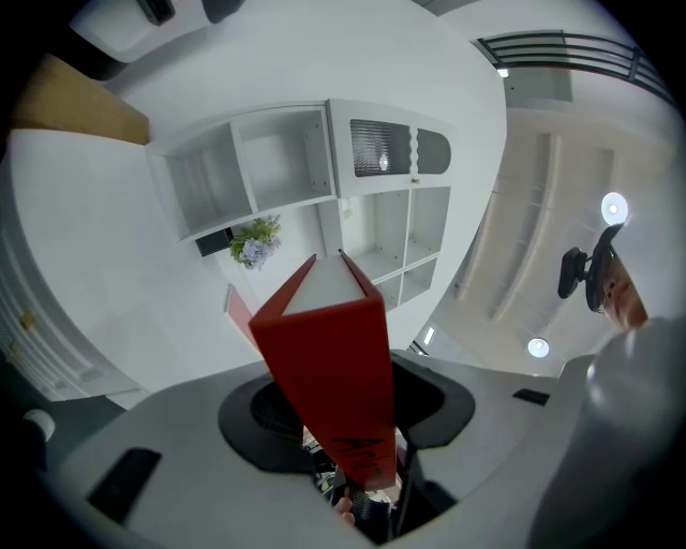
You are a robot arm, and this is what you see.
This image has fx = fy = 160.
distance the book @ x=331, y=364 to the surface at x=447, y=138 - 93.5 cm.
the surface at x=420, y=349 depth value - 452.6 cm.
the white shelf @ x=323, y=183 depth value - 51.4 cm.
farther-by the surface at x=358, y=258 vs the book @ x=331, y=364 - 87.1 cm.
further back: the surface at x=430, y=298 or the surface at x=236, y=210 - The surface at x=430, y=298.
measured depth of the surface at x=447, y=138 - 53.2 cm.
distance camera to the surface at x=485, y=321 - 348.7 cm.
